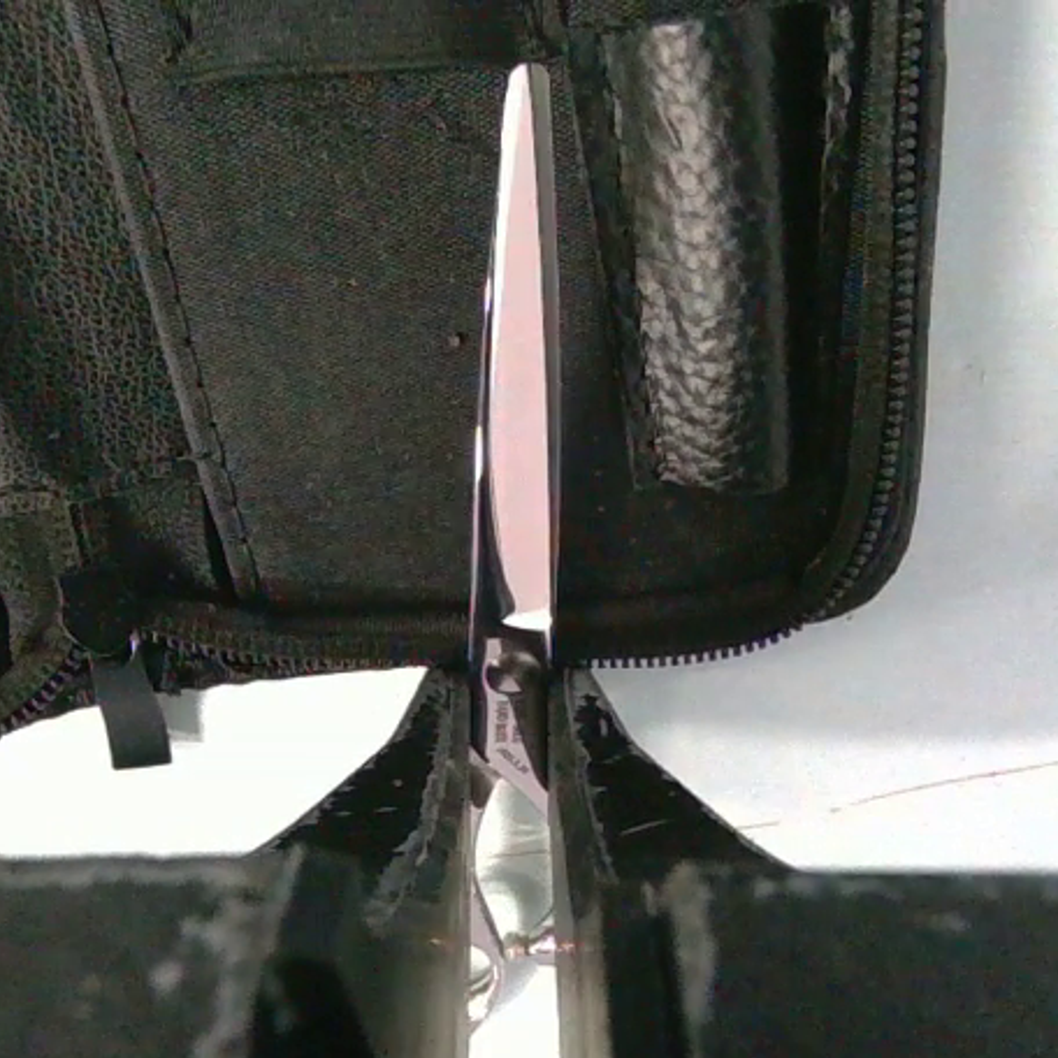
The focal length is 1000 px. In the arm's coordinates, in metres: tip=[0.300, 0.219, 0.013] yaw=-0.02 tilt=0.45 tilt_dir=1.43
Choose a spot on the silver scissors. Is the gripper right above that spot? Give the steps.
Silver scissors: at (513, 558)
Where the gripper would land: (515, 675)
Gap right in the picture ≈ -0.001 m
Gap up in the picture ≈ 0.026 m
Picture right, in the arm's axes = (cos(yaw), sin(yaw)) = (cos(-0.02), sin(-0.02)) = (1.000, -0.020)
Picture up, in the arm's axes = (-sin(yaw), cos(yaw)) = (0.020, 1.000)
Move = gap right × picture right + gap up × picture up = -0.001 × (1.000, -0.020) + 0.026 × (0.020, 1.000) = (0.000, 0.026) m
Goal = tip + move = (0.300, 0.219) + (0.000, 0.026) = (0.300, 0.245) m
Distance to move = √(0.000² + 0.026²) = 0.026 m
Lined up (within 0.02 m)? 0.026 ≥ 0.02, so no
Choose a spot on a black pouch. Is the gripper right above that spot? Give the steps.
Black pouch: at (8, 272)
Where the gripper would land: (515, 675)
Gap right in the picture ≈ -0.058 m
Gap up in the picture ≈ 0.061 m
Picture right, in the arm's axes = (cos(yaw), sin(yaw)) = (cos(-0.02), sin(-0.02)) = (1.000, -0.020)
Picture up, in the arm's axes = (-sin(yaw), cos(yaw)) = (0.020, 1.000)
Move = gap right × picture right + gap up × picture up = -0.058 × (1.000, -0.020) + 0.061 × (0.020, 1.000) = (-0.057, 0.062) m
Goal = tip + move = (0.300, 0.219) + (-0.057, 0.062) = (0.243, 0.281) m
Distance to move = √((-0.057)² + 0.062²) = 0.084 m
Lined up (within 0.02 m)? 0.084 ≥ 0.02, so no
